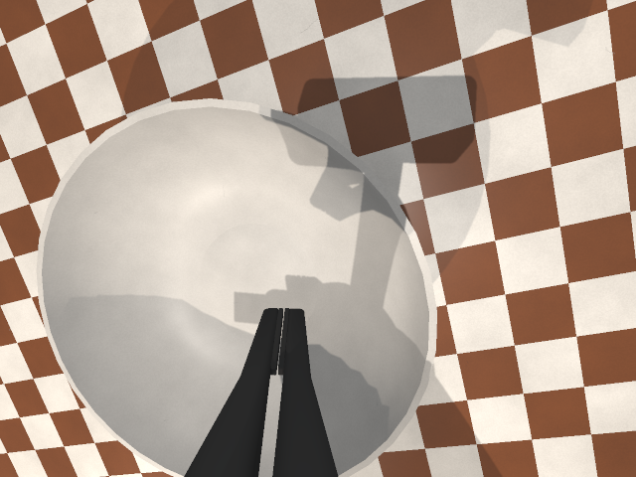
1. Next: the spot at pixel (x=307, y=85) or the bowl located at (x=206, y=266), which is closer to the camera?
the spot at pixel (x=307, y=85)
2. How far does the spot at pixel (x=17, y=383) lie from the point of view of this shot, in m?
0.237 meters
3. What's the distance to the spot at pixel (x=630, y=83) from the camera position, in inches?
5.4 inches
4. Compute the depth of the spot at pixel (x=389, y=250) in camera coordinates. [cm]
13.9 centimeters
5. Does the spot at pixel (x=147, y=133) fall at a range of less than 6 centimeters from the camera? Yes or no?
no
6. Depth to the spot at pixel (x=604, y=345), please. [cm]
16.1 centimeters
